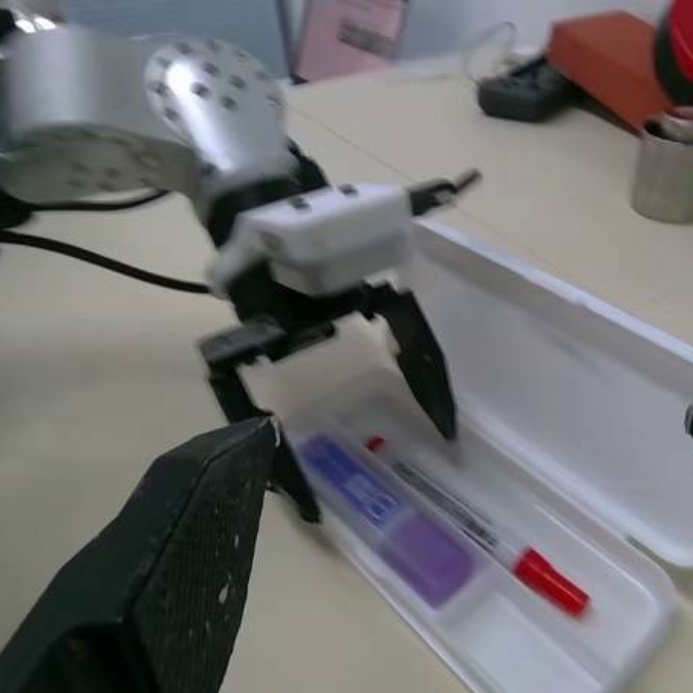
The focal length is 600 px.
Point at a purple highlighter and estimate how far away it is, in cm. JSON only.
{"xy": [432, 562], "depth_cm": 27.0}
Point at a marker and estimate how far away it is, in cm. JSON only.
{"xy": [523, 562], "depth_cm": 26.7}
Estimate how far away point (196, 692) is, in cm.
6.7
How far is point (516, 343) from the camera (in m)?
0.29
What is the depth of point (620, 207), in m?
0.55
